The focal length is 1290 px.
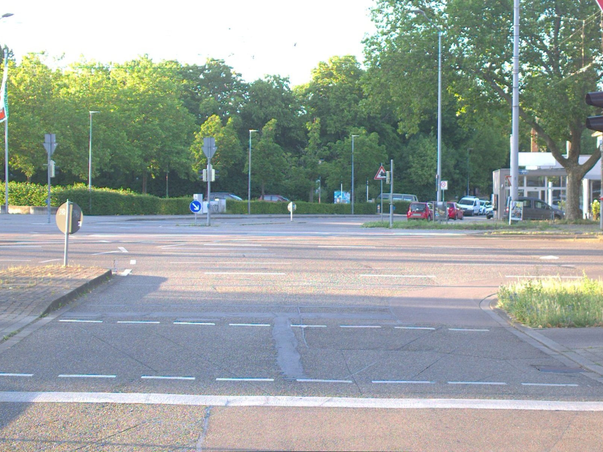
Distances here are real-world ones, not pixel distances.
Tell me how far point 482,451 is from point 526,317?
9190 mm

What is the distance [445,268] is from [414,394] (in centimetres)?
1692

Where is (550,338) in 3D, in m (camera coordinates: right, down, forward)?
(2.98, 1.34, 15.47)

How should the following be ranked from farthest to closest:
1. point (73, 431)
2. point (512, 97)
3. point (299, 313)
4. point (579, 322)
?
point (512, 97) > point (299, 313) > point (579, 322) > point (73, 431)

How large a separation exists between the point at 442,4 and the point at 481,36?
7.70m

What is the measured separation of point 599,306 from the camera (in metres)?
18.0

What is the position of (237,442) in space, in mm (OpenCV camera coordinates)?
(-419, 1405, 8425)

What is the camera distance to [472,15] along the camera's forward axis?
2524 inches

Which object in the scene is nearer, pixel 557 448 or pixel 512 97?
pixel 557 448

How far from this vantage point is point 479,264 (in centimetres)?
2856

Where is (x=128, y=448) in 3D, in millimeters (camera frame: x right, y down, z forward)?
(-1094, 1401, 8174)

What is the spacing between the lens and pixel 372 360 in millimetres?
13127

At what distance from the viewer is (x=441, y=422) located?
942cm

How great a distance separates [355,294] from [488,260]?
9455mm

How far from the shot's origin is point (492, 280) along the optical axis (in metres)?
24.7

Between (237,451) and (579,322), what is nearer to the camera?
(237,451)

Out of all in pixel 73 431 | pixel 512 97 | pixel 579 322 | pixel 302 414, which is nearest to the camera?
pixel 73 431

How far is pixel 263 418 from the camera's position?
30.8 ft

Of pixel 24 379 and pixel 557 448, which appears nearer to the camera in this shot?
pixel 557 448

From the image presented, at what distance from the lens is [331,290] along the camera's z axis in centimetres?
2199

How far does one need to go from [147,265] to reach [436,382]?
16.0 m

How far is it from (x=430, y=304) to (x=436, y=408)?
385 inches

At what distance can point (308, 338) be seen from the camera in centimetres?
1492
